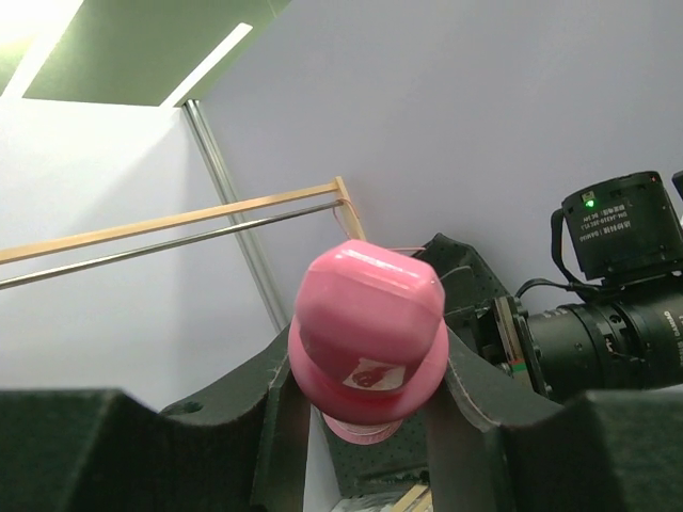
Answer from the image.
For pixel (x=603, y=59) and pixel (x=413, y=108), whose distance to the camera is larger? pixel (x=413, y=108)
How far is pixel (x=29, y=214) from where the picture was taken (cm)? 77.3
Give me the range from the camera to pixel (x=259, y=483). (Unit: cm) 7.0
Which lies at a shorter distance from the camera: pixel (x=449, y=179) or pixel (x=193, y=201)? pixel (x=449, y=179)
